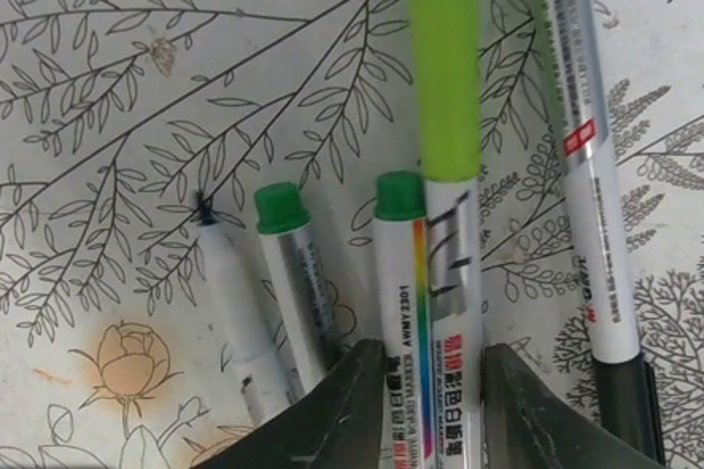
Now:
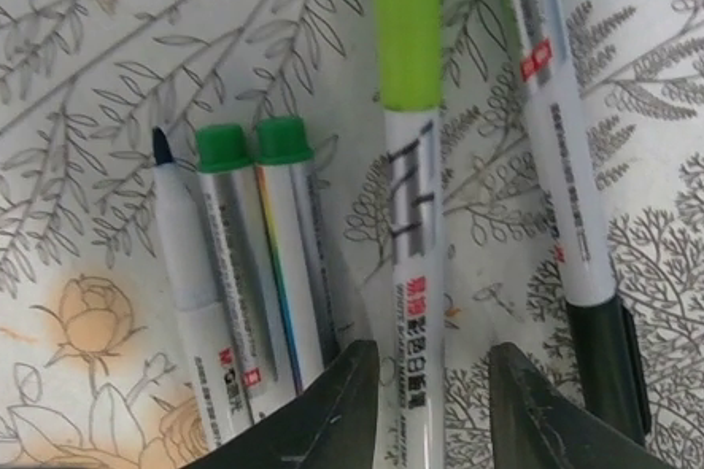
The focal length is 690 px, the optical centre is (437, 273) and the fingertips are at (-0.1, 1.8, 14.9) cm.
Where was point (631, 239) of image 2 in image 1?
[655, 298]
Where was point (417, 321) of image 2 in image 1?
[453, 375]
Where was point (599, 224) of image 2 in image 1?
[628, 286]
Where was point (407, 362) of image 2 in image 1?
[445, 412]
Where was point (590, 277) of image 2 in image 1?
[618, 337]
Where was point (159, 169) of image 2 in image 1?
[205, 222]
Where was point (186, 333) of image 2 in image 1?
[227, 381]
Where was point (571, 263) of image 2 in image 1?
[601, 323]
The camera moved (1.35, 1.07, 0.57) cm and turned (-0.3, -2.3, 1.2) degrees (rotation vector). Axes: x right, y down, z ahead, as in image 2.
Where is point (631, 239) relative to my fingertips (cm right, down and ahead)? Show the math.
Match in image 1: (655, 298)
Lens distortion: small
With the camera's turn undone = (655, 298) rotated by (0.3, 2.3, -1.2) degrees = (686, 290)
Parallax in x = 686 − 631 = 55 px
Pixels from centre = 686 − 437 = 249 px
Depth = (focal length × move right − pixels from centre × move ahead) ÷ parallax = (690 × 1.35 − 249 × 0.57) ÷ 55 = (931.5 − 141.93) ÷ 55 = 789.57 ÷ 55 = 14.4 cm
Right of the camera = (x − centre x) × depth ÷ focal length = (631 − 437) × 14.4 ÷ 690 = 4.0 cm
Down from the camera = (y − centre y) × depth ÷ focal length = (239 − 273) × 14.4 ÷ 690 = -0.7 cm
Offset = (right, down, depth) − fingertips = (4.0, -0.7, 14.4) − (-0.1, 1.8, 14.9) = (4.1, -2.5, -0.5) cm
If I closed now, would that point be between the fingertips? no
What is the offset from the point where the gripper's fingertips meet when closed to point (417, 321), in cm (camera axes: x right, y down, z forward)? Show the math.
Match in image 1: (453, 375)
Lens distortion: small
With the camera's turn undone = (453, 375) rotated by (0.3, 2.3, -1.2) degrees = (483, 371)
Parallax in x = 483 − 417 = 66 px
Pixels from centre = 483 − 437 = 46 px
Depth = (focal length × move right − pixels from centre × move ahead) ÷ parallax = (690 × 1.35 − 46 × 0.57) ÷ 66 = (931.5 − 26.22) ÷ 66 = 905.28 ÷ 66 = 13.7 cm
Right of the camera = (x − centre x) × depth ÷ focal length = (417 − 437) × 13.7 ÷ 690 = -0.4 cm
Down from the camera = (y − centre y) × depth ÷ focal length = (321 − 273) × 13.7 ÷ 690 = 1.0 cm
Offset = (right, down, depth) − fingertips = (-0.4, 1.0, 13.7) − (-0.1, 1.8, 14.9) = (-0.3, -0.8, -1.2) cm
If I closed now, would that point be between the fingertips? maybe
